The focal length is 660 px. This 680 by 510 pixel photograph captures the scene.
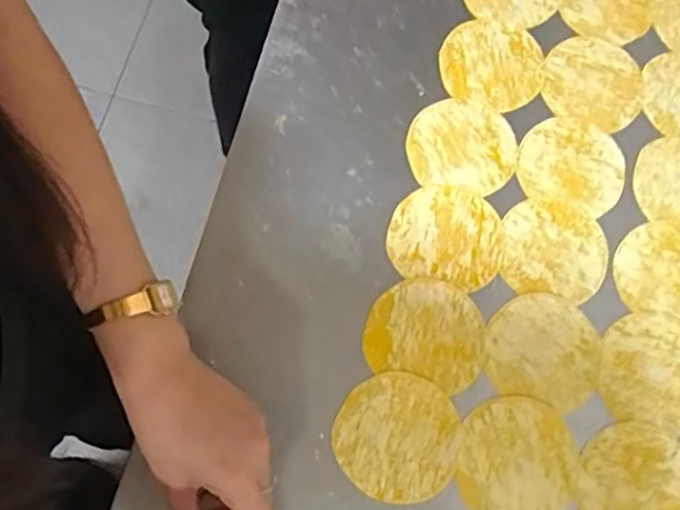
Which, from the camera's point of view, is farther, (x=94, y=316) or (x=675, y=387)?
(x=675, y=387)

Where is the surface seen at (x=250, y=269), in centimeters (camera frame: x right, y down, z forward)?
(-6.5, 1.1, 48.1)

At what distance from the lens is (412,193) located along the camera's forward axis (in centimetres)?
49.6

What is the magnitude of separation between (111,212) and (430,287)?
0.225 metres

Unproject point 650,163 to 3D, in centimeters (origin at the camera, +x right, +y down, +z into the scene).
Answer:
(23.9, -7.1, 51.5)

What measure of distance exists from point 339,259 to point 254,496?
0.177 m

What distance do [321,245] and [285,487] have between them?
0.169 meters

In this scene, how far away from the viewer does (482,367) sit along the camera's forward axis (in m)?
0.466

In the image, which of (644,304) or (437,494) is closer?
(437,494)

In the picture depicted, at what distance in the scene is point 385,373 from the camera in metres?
0.459

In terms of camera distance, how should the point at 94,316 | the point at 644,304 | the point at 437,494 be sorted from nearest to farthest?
the point at 94,316, the point at 437,494, the point at 644,304

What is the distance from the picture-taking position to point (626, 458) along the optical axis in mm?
454

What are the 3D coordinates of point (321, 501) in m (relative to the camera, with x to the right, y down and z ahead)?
(-0.012, 0.162, 0.437)

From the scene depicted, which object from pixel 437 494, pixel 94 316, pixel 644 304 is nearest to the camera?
pixel 94 316

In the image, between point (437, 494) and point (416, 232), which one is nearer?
point (437, 494)

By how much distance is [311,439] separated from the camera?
1.470 feet

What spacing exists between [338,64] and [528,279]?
223 mm

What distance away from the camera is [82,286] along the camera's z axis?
350 millimetres

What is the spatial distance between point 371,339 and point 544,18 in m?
0.302

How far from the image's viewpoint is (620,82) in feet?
1.737

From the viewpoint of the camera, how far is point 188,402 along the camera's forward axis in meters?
0.380

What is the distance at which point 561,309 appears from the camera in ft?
1.571

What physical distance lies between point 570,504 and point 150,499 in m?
0.275
